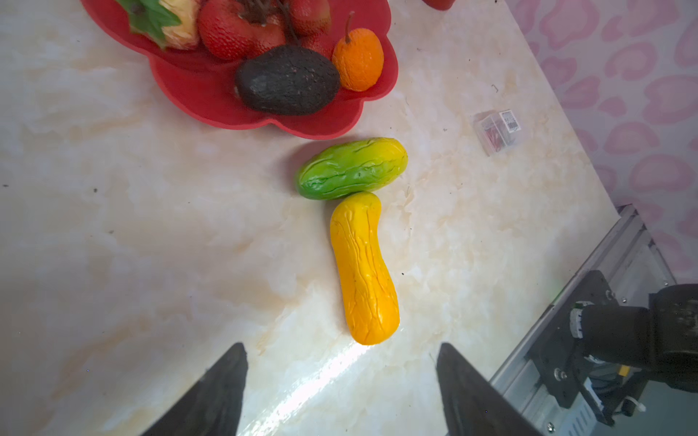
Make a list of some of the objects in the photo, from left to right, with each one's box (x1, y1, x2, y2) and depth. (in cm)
red scalloped tray: [81, 0, 398, 140], 19.7 cm
red fruit: [198, 0, 254, 60], 18.4 cm
dark avocado: [235, 45, 340, 115], 19.8 cm
red fruit: [247, 23, 286, 58], 21.1 cm
green yellow cucumber: [296, 138, 408, 200], 21.3 cm
red fruit: [300, 33, 334, 59], 23.5 cm
yellow squash: [330, 192, 400, 345], 19.1 cm
orange fruit: [332, 12, 384, 92], 22.2 cm
small clear plastic box: [472, 109, 525, 156], 33.1 cm

